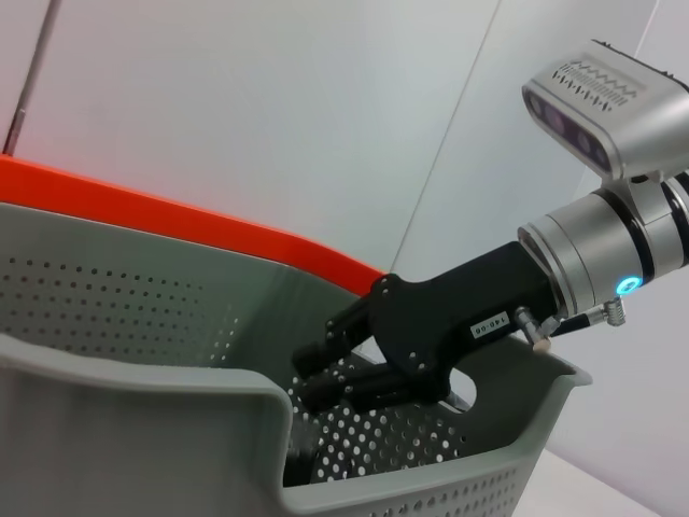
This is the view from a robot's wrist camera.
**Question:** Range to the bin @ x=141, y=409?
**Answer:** About 5.5 inches

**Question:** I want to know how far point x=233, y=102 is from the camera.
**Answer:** About 18.1 inches

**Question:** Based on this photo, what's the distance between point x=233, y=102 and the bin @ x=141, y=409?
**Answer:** About 13.9 inches

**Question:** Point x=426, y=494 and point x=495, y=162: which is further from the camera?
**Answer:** Point x=495, y=162

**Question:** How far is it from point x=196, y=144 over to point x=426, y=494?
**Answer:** About 11.7 inches

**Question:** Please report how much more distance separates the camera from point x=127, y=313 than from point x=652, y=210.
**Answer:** About 5.7 inches

